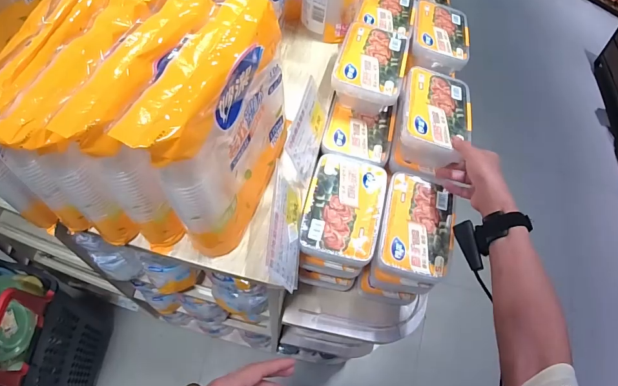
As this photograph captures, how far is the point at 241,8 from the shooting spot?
0.441 m

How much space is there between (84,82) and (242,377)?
352mm

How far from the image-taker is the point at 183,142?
1.149 feet

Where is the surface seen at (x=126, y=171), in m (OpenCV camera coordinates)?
(-0.213, -0.027, 0.431)

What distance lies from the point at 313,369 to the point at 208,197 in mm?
1007

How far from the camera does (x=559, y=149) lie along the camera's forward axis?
2.004 meters

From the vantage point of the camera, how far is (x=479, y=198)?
509 mm

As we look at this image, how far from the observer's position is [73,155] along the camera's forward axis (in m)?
0.383

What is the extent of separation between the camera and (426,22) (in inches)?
29.08

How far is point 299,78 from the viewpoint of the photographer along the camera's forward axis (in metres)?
0.727

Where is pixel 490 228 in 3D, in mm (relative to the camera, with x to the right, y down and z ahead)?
(233, 44, 471)

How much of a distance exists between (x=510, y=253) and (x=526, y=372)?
0.147 meters

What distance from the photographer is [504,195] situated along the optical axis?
474 mm

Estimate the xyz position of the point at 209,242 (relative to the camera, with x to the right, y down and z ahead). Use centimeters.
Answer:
(-13.8, 6.8, 53.7)

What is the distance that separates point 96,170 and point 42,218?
0.205 m

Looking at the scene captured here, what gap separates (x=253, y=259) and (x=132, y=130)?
27.8 cm

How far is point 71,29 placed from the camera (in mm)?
414
